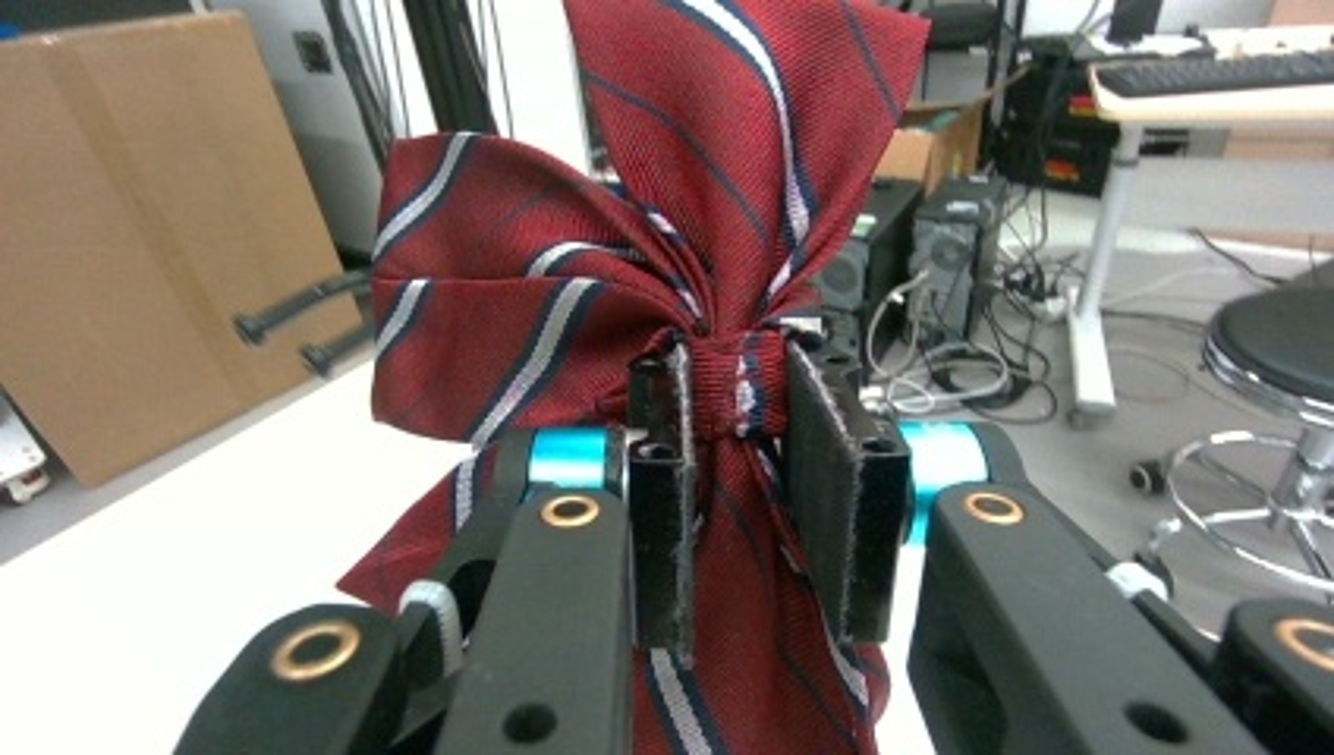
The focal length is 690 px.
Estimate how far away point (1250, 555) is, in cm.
97.4
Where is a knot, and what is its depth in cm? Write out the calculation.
Pixel: (737, 369)
Endpoints: (735, 335), (740, 436)
Size in pixels = √((740 - 735)² + (436 - 335)²) = 101 px
True size ≈ 1.5 cm
Depth = focal length · true size / size in pixels = 690 · 1.5 / 101 = 10.2 cm
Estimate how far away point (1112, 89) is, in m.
1.098
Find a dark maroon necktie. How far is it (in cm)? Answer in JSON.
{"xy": [501, 309], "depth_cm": 11.4}
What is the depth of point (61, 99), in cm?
132.3
